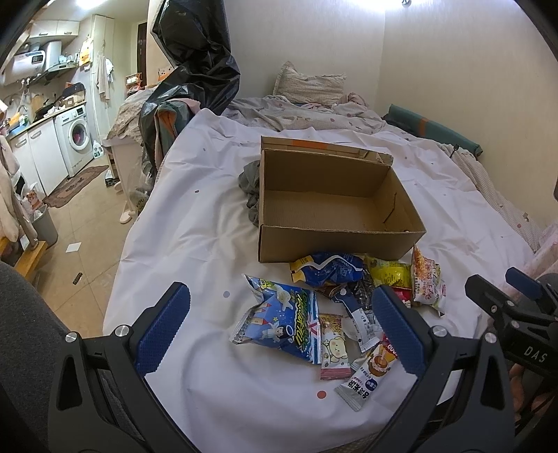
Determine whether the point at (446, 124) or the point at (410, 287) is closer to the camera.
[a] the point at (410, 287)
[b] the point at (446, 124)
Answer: [a] the point at (410, 287)
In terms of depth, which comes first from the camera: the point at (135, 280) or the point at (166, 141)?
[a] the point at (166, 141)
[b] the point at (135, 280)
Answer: [b] the point at (135, 280)
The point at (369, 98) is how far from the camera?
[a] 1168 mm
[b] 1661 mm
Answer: [b] 1661 mm
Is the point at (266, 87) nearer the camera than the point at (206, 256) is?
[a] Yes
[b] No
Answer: [b] No
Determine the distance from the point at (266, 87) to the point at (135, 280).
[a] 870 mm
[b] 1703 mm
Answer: [b] 1703 mm
